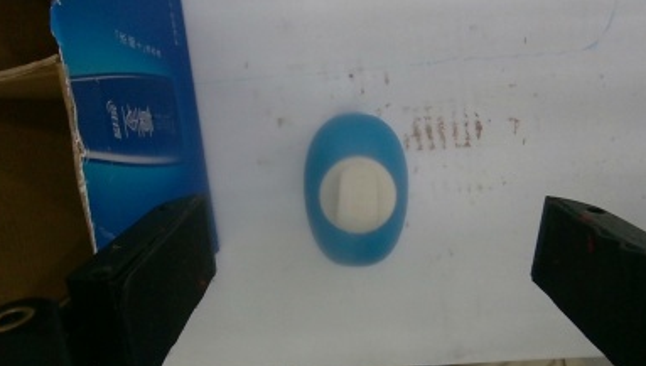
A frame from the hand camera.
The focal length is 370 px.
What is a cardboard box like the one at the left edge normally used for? It is normally used for storing or carrying things.
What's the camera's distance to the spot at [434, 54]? 32.6 centimetres
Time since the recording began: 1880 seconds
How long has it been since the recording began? It has been 1880 seconds since the recording began.
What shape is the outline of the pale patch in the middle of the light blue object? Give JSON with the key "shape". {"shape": "round"}
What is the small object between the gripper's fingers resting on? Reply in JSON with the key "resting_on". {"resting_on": "a white surface"}
